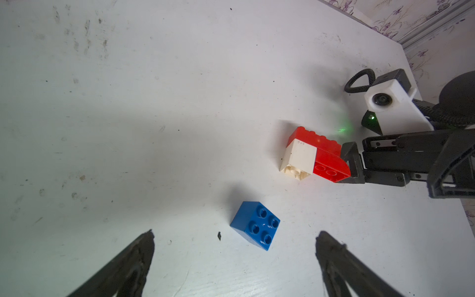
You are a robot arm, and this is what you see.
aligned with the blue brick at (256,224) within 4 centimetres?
nope
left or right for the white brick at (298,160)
right
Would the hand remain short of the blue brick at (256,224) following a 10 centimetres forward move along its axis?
nope
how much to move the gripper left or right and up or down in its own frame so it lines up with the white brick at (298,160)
8.5 centimetres right, 2.9 centimetres down
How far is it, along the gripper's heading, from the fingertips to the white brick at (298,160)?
approx. 12.9 centimetres
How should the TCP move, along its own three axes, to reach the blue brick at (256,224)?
2.1 centimetres right, 5.0 centimetres down, 5.1 centimetres forward
